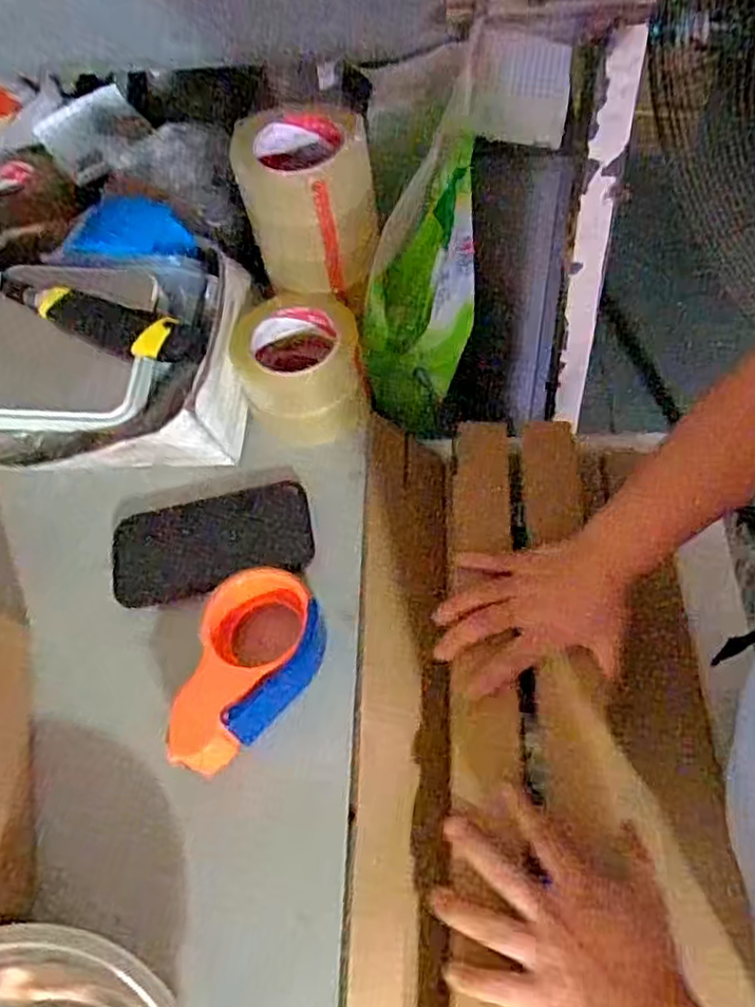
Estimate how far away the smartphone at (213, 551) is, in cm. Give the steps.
Edges: (111, 568), (311, 522)
Real span across the line of sight ≈ 17.4 cm
Span in pixels = √((311 - 111)² + (568 - 522)²) = 205 px
Focal length ≈ 730 px
Distance = focal length × real span / span in pixels = 730 × 17.4 / 205 = 62.0 cm
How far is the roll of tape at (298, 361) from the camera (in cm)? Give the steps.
Edges: (298, 295), (298, 446)
Real span across the line of sight ≈ 13.7 cm
Span in pixels = 446 - 295 = 151 px
Distance = focal length × real span / span in pixels = 730 × 13.7 / 151 = 66.2 cm
